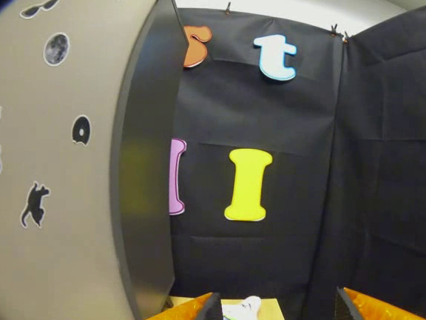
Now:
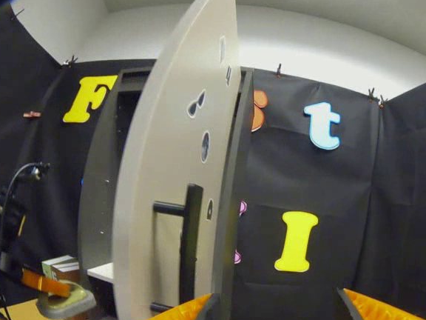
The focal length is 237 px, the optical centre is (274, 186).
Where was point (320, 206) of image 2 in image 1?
[275, 142]
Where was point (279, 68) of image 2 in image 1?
[228, 6]
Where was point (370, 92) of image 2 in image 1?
[333, 27]
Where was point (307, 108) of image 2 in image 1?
[257, 40]
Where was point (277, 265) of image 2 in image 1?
[228, 214]
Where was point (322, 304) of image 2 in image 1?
[283, 259]
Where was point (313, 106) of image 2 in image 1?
[264, 38]
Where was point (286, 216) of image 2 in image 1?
[234, 155]
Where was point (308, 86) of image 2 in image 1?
[261, 21]
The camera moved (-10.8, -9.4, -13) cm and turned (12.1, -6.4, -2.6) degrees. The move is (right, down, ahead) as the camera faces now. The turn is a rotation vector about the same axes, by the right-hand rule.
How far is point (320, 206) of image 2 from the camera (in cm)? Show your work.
Same point in image 1: (275, 142)
Lens distortion: too large to triangulate
Depth by eye ≈ 110.3 cm
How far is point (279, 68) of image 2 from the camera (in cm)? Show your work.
Same point in image 1: (228, 6)
Lens distortion: too large to triangulate
Depth by eye ≈ 119.2 cm
